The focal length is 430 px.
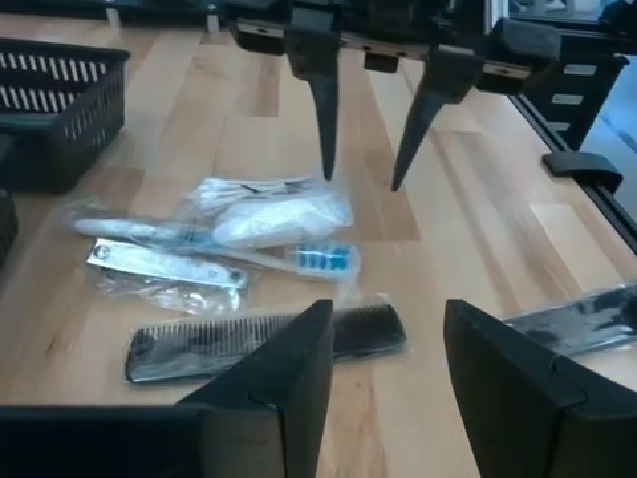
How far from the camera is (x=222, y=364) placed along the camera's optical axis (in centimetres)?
20.0

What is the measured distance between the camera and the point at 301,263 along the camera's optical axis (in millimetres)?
235

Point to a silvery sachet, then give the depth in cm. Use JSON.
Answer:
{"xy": [166, 267], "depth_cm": 23.4}

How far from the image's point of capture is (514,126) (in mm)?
382

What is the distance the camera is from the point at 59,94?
0.33 m

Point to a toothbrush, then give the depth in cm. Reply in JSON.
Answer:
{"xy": [215, 244], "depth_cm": 22.9}

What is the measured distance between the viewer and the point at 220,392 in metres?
0.06

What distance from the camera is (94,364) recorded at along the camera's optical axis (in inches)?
7.82

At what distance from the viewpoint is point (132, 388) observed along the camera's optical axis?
7.52 inches

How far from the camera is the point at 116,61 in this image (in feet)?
1.00

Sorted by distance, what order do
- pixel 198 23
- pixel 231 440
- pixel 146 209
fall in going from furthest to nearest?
pixel 198 23 → pixel 146 209 → pixel 231 440

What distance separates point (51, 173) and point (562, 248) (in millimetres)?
317

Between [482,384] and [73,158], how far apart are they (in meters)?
0.27

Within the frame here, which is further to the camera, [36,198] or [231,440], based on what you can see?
[36,198]

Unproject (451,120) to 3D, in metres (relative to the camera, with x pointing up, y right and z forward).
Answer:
(0.109, 0.122, 0.385)

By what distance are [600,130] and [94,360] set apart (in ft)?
8.65

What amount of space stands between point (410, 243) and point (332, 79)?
0.11 meters

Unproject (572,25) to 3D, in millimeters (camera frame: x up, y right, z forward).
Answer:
(293, 348, 559)

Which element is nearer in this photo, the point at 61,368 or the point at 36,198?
the point at 61,368
